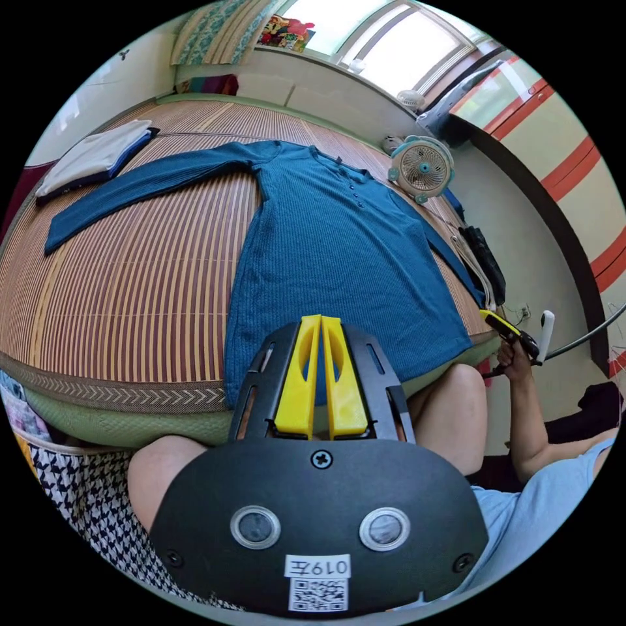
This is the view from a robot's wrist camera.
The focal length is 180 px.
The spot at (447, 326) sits 0.401 meters from the camera.
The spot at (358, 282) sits 0.322 meters from the camera.
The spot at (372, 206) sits 0.456 meters from the camera.
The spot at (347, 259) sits 0.329 meters from the camera.
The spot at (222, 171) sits 0.258 meters from the camera.
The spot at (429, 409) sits 0.369 meters from the camera.
